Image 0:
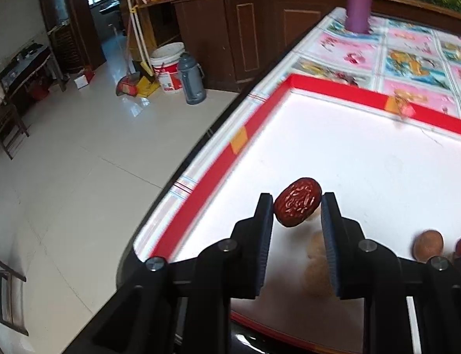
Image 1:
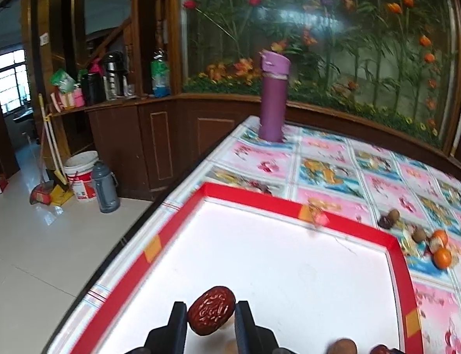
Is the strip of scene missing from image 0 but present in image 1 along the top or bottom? top
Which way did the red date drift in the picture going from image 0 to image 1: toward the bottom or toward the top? toward the bottom
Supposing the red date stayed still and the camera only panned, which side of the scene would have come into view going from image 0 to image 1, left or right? right
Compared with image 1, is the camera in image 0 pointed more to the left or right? left
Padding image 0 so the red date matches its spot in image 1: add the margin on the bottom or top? top
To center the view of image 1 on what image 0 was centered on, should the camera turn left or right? left
